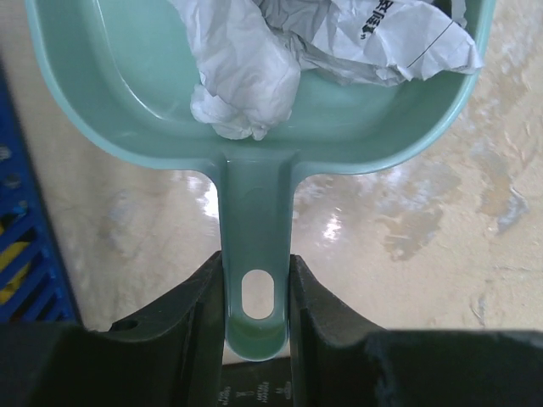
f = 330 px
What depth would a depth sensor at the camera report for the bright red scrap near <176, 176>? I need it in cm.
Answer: I don't see a bright red scrap.
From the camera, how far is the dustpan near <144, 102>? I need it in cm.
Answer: roughly 13.5cm
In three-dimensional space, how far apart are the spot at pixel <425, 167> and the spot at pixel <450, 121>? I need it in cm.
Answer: roughly 6.4cm
